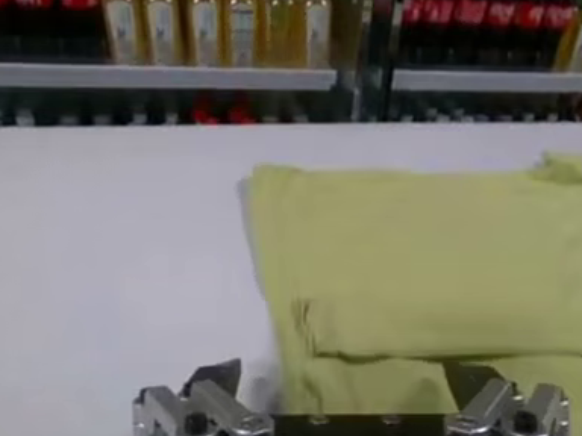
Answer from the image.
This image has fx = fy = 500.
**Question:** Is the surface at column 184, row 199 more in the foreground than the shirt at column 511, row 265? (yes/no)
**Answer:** no

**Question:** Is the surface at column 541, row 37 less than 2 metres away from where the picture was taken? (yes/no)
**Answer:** yes

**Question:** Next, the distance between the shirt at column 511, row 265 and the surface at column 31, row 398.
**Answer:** 0.29 metres

